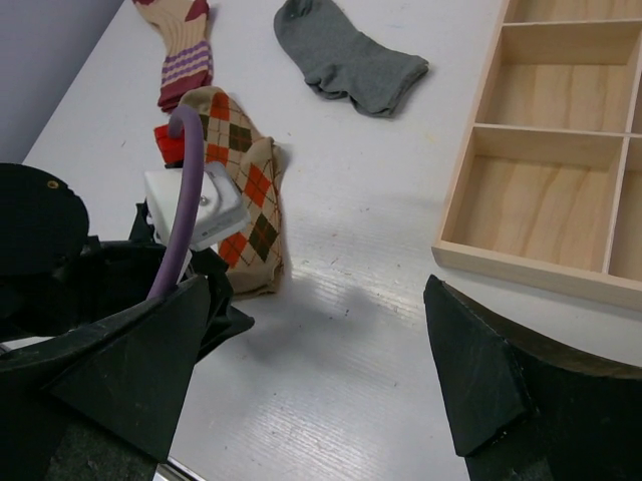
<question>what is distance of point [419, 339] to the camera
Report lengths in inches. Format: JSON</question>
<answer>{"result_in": 12.9}</answer>
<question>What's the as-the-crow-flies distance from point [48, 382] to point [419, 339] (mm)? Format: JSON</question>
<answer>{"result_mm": 294}</answer>
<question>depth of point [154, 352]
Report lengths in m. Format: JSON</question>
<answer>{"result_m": 0.105}</answer>
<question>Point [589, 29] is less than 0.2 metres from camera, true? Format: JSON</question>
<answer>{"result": false}</answer>
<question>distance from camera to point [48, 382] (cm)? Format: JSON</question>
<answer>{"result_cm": 6.6}</answer>
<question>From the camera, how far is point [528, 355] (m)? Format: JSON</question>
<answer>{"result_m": 0.076}</answer>
